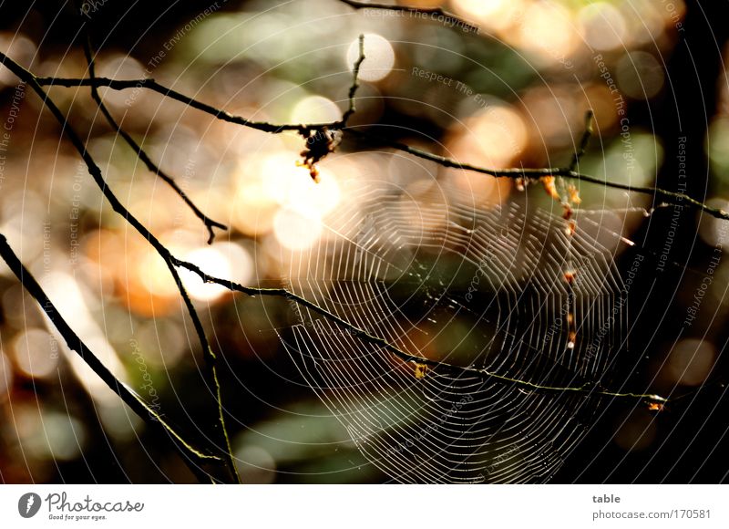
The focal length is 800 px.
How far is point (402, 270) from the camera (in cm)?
69.3
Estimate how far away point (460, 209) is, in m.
0.690
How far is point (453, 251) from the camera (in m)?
0.691
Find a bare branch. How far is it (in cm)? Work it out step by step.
Location: (405, 354)
Edge pixels: (175, 263), (663, 401)
Apparent size = √((663 − 175)² + (401 − 263)²) = 507 px
True size ≈ 29.0 cm
Depth = focal length × true size / apparent size = 800 × 29.0 / 507 = 45.8 cm
